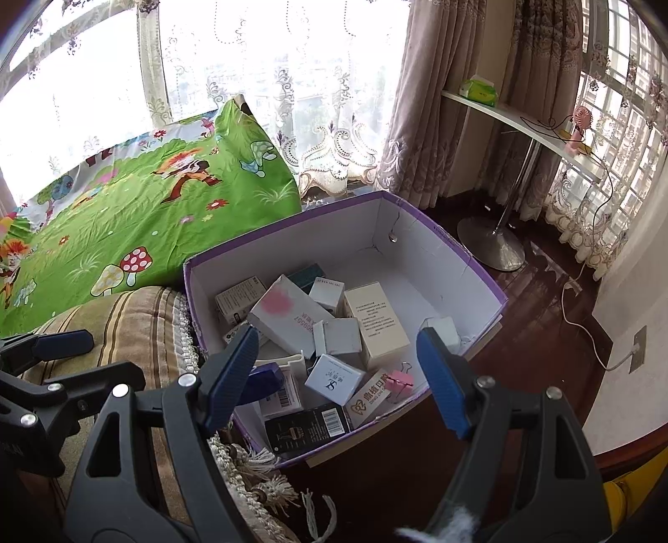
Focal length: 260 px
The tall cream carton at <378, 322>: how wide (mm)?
Around 49 mm across.
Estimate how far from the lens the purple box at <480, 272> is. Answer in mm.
Roughly 273 mm.
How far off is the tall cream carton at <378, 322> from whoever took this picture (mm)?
The camera is 293 mm from the tall cream carton at <378, 322>.
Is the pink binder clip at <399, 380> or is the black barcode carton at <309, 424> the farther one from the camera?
The pink binder clip sits farther back.
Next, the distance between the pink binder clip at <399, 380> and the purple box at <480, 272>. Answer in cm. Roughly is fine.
~16 cm
